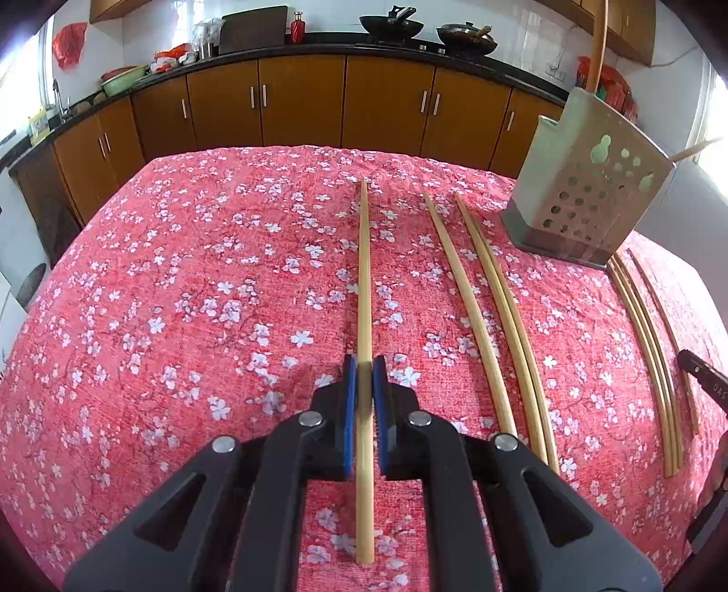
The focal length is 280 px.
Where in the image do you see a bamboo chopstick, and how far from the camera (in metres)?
[364,273], 0.166 metres

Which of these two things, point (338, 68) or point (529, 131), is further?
point (529, 131)

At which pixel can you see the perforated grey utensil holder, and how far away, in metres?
(592, 201), 0.156 metres

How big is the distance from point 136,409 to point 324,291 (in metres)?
0.127

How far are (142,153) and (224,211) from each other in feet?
5.265

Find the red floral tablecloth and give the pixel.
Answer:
(182, 296)

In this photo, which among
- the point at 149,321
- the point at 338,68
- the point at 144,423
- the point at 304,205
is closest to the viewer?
the point at 144,423

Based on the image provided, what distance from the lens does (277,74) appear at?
0.875 meters

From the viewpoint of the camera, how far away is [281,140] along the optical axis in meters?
1.136

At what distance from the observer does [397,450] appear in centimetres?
6.5

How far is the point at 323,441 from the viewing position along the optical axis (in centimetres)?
6.7

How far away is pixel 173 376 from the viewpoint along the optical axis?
0.377 feet

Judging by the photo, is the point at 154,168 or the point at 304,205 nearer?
the point at 304,205

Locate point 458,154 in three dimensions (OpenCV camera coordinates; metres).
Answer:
(0.472, -0.703, 1.193)

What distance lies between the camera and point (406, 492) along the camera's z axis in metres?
0.096

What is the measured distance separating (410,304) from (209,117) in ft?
4.653

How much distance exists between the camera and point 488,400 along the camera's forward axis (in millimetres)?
125

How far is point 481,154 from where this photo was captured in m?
1.179

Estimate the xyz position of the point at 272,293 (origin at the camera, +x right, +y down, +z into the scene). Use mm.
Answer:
(-52, -2, 154)

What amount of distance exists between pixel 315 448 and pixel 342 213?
177 millimetres
